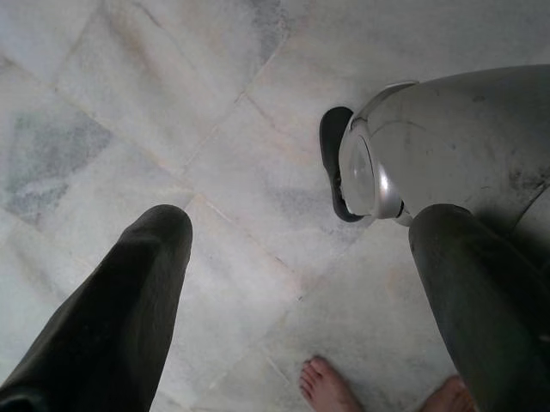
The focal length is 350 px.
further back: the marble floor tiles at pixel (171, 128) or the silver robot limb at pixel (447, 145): marble floor tiles
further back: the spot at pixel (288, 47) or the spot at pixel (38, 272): spot at pixel (38, 272)
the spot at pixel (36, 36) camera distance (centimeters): 59.2
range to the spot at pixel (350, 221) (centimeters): 61.0
